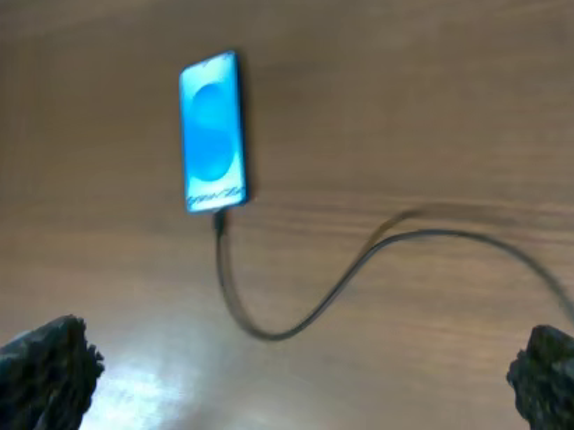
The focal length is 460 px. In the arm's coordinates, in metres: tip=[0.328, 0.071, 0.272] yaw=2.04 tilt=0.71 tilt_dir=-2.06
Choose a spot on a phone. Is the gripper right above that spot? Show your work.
Phone: at (208, 78)
Going straight down, the gripper lands at: (473, 269)
Error right in the picture ≈ -0.254 m
Error up in the picture ≈ 0.187 m
Picture right, in the arm's axes = (cos(yaw), sin(yaw)) = (cos(2.04), sin(2.04)) = (-0.452, 0.892)
Picture up, in the arm's axes = (-sin(yaw), cos(yaw)) = (-0.892, -0.452)
Move = error right × picture right + error up × picture up = -0.254 × (-0.452, 0.892) + 0.187 × (-0.892, -0.452) = (-0.052, -0.311) m
New position = tip + move = (0.328, 0.071) + (-0.052, -0.311) = (0.276, -0.240) m
Distance to move = √((-0.052)² + (-0.311)²) = 0.315 m
Lined up (within 0.02 m)? 0.315 ≥ 0.02, so no
